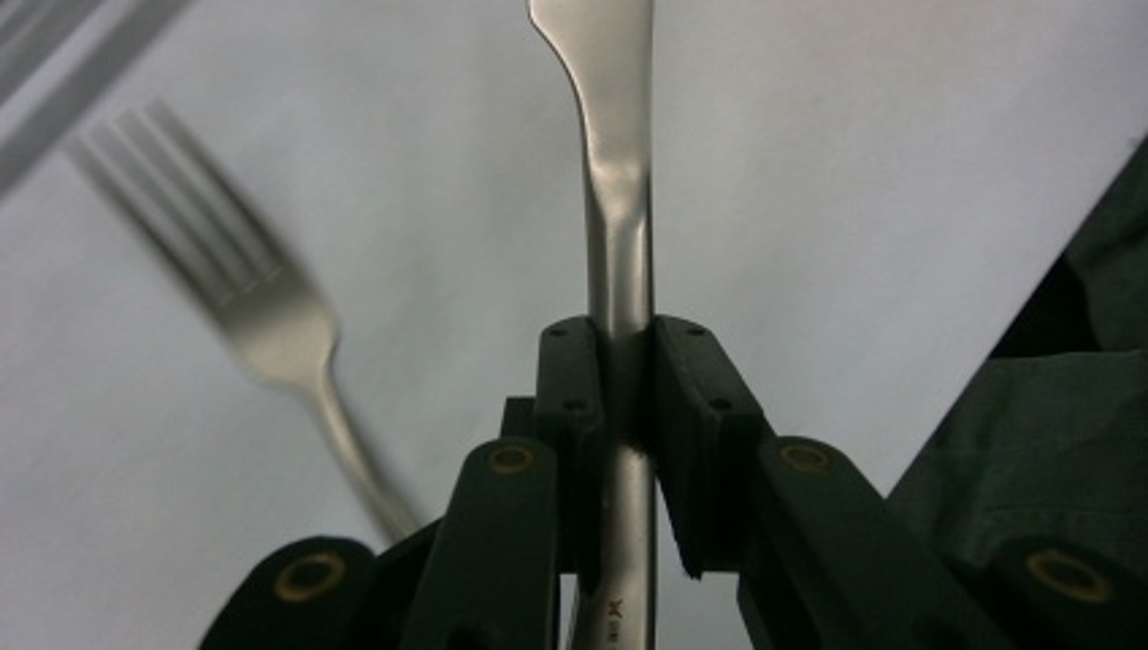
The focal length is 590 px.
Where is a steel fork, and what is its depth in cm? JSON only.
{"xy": [144, 163], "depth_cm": 13.2}
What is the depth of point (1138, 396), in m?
0.223
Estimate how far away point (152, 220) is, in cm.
13.3
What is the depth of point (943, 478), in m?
0.229
